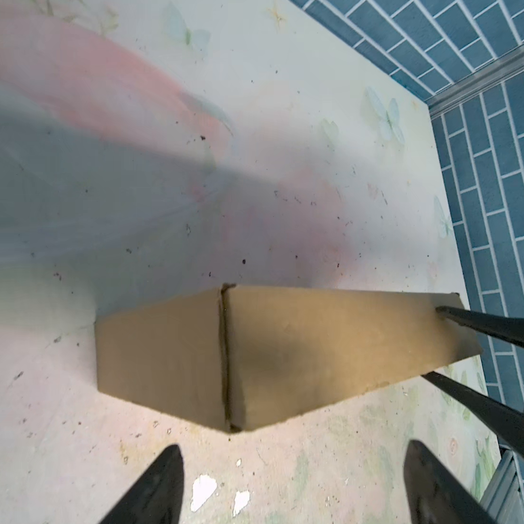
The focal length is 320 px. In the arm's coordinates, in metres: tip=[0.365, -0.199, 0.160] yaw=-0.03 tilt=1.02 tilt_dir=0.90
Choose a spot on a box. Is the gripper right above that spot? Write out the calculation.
Box: pixel (235, 358)
Spot straight below the gripper: (115, 414)
Error right in the picture: about -0.017 m, after correcting for the viewing angle (in raw pixels, the point is right of the landing spot)
Error up in the picture: about 0.026 m
Picture right, in the arm's axes = (cos(yaw), sin(yaw)) = (cos(-0.03), sin(-0.03)) = (1.000, -0.030)
Picture up, in the arm's axes = (-sin(yaw), cos(yaw)) = (0.030, 1.000)
Move = error right * picture right + error up * picture up = -0.017 * (1.000, -0.030) + 0.026 * (0.030, 1.000) = (-0.016, 0.027) m
Goal = tip + move = (0.365, -0.199) + (-0.016, 0.027) = (0.349, -0.172) m
Distance to move = sqrt((-0.016)^2 + 0.027^2) = 0.031 m
Lined up (within 0.02 m)? 0.031 >= 0.02, so no
